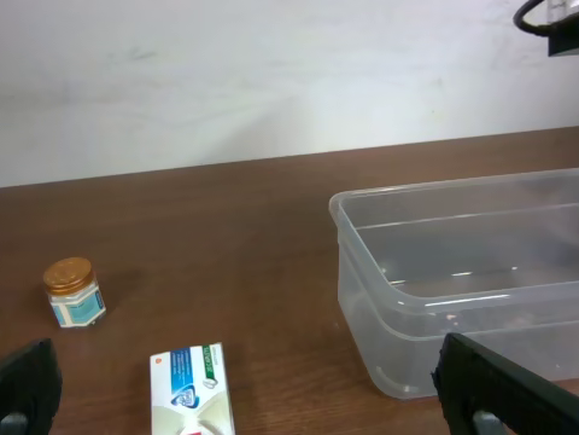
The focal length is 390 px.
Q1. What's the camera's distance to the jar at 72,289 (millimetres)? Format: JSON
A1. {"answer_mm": 317}

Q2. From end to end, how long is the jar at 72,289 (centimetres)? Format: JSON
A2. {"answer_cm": 5.9}

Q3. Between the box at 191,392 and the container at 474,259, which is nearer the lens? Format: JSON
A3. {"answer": "box"}

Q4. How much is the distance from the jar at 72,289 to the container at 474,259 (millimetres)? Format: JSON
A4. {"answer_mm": 344}

